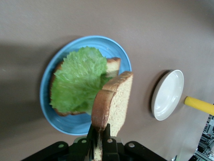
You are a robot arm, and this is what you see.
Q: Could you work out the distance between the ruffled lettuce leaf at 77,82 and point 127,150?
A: 5.7 inches
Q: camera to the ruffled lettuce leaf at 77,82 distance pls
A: 8.7 inches
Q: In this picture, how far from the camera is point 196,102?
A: 25.2 inches
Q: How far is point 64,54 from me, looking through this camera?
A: 8.3 inches
